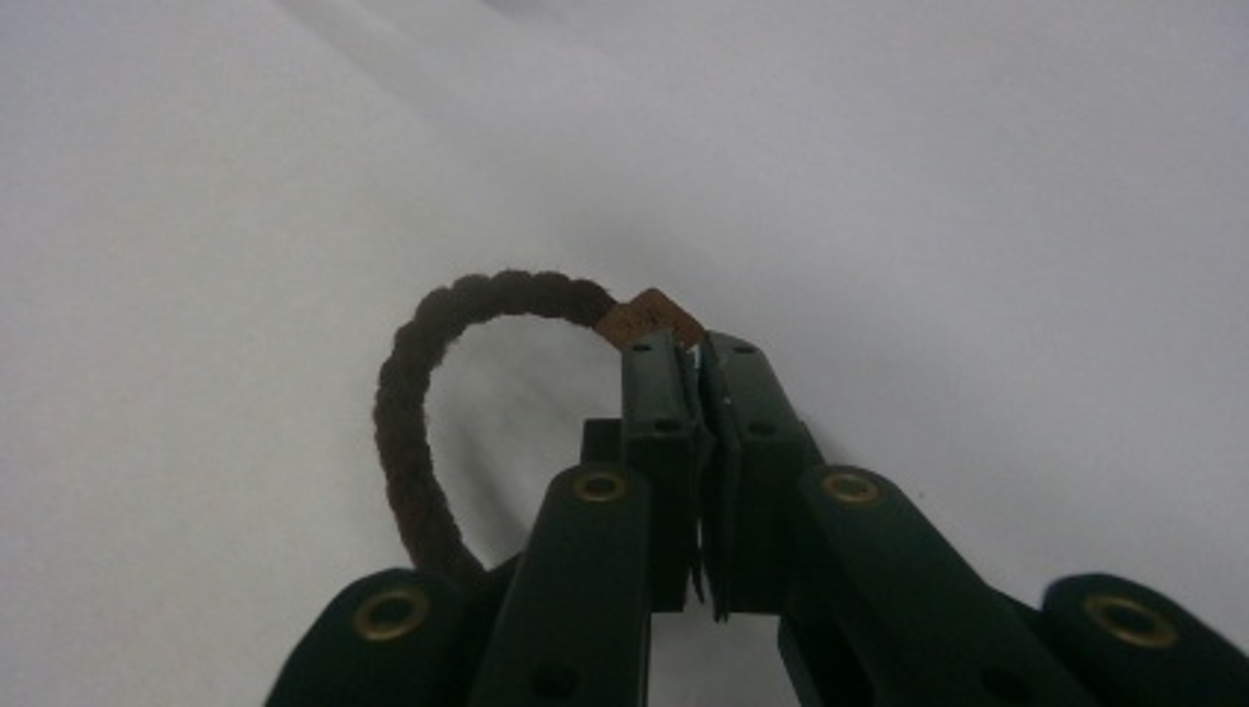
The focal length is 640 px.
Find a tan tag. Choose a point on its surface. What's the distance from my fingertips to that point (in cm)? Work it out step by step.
Where the fingertips would meet: at (674, 390), depth ≈ 11.2 cm
Tan tag: at (652, 316), depth ≈ 10.2 cm
Forward = object depth - fingertip depth = 10.2 - 11.2 = -1.0 cm
Right of the fingertips ≈ -0.4 cm
Down from the fingertips ≈ -1.2 cm
Distance = √(forward² + right² + down²) = √((-1.0)² + (-0.4)² + (-1.2)²) = 1.6 cm
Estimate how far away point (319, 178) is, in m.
0.159
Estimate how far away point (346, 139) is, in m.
0.164
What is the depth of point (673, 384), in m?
0.086
